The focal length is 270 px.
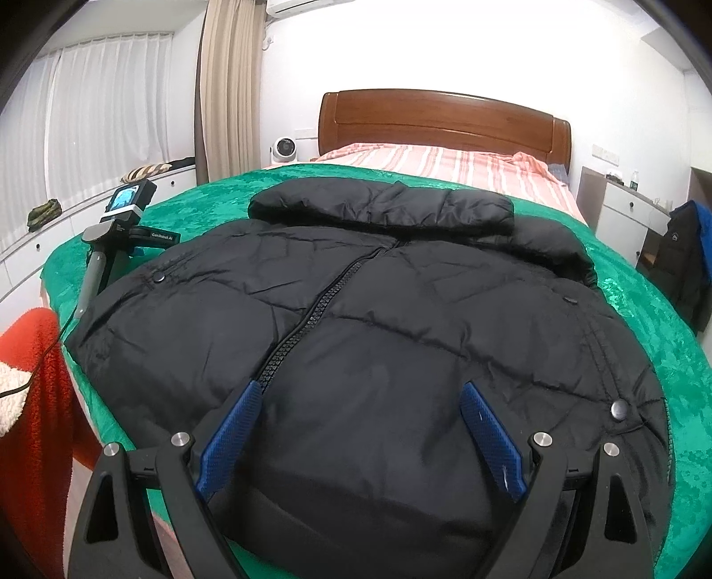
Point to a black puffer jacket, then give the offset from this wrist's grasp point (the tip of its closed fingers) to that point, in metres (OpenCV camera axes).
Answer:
[378, 320], offset (0.011, -0.027, 0.032)

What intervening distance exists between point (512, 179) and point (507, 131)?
445 millimetres

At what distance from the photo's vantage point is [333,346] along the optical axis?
145 mm

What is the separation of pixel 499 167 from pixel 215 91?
7.004 feet

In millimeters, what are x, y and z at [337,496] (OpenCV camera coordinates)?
(-8, 71, 83)

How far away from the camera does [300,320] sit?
164 mm

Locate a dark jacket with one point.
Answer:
(685, 262)

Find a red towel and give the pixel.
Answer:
(40,401)

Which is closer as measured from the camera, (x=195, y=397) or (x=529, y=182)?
(x=195, y=397)

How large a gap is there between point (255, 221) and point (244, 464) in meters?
0.331

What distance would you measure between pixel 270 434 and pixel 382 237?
24.4 centimetres

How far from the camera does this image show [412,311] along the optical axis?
0.169m

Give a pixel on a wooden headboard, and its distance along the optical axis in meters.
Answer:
[445, 116], 1.428 meters

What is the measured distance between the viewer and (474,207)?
291 millimetres

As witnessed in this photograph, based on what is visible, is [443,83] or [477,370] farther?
[443,83]

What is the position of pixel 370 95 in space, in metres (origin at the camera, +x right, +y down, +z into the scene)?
(0.084, -1.495, 1.545)

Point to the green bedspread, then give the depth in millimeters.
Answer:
(209,196), 677 millimeters

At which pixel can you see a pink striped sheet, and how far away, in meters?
[445,162], 1.323 meters

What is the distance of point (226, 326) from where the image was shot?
156 millimetres

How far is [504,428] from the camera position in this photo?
0.249ft

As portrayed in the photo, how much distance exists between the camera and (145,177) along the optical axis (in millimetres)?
1385

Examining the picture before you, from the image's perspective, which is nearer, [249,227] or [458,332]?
[458,332]

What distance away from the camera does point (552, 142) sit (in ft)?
3.970
